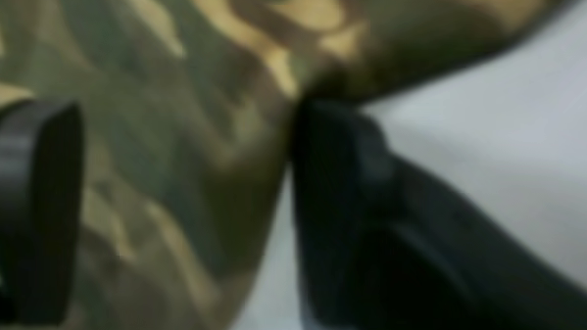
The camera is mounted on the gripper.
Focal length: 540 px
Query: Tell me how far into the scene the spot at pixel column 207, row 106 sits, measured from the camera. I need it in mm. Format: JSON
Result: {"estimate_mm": 120}
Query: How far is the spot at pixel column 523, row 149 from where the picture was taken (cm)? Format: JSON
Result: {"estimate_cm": 10.4}
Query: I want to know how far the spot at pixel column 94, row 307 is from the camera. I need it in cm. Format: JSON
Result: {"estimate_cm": 13.4}
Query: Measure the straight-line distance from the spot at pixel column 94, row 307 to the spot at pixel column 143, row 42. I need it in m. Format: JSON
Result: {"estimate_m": 0.070}
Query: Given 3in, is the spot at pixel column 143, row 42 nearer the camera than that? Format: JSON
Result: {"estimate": false}
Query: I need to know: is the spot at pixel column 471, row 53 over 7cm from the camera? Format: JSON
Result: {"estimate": true}
